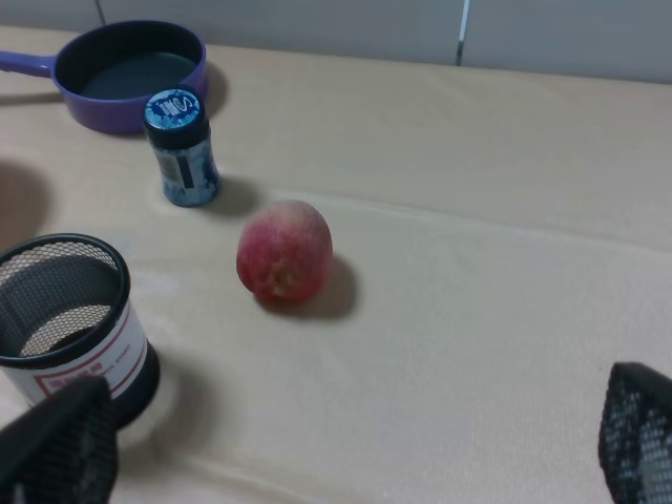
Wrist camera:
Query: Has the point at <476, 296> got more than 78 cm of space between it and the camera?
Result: No.
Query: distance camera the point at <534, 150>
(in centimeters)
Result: 58.9 cm.
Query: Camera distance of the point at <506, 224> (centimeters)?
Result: 52.7 cm.
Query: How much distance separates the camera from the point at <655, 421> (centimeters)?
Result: 9.9 cm.
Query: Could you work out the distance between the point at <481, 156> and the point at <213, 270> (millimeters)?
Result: 263 mm.
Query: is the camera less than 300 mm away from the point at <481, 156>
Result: No.
